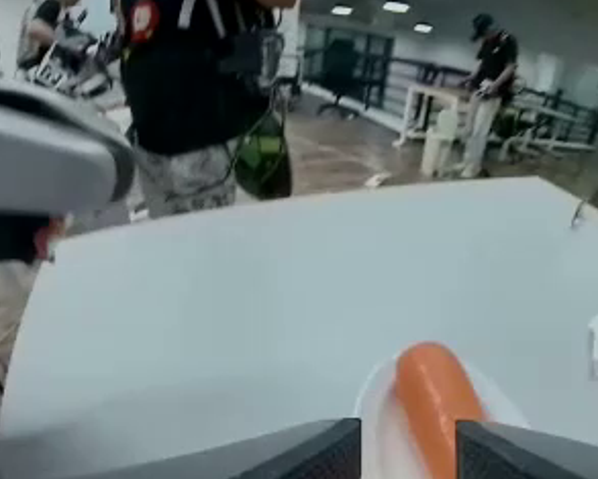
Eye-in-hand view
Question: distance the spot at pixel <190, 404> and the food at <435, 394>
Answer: 17.2 centimeters

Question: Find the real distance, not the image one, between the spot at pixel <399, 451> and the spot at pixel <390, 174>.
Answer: 271.5 centimeters

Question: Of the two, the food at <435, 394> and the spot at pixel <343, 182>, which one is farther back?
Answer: the spot at pixel <343, 182>

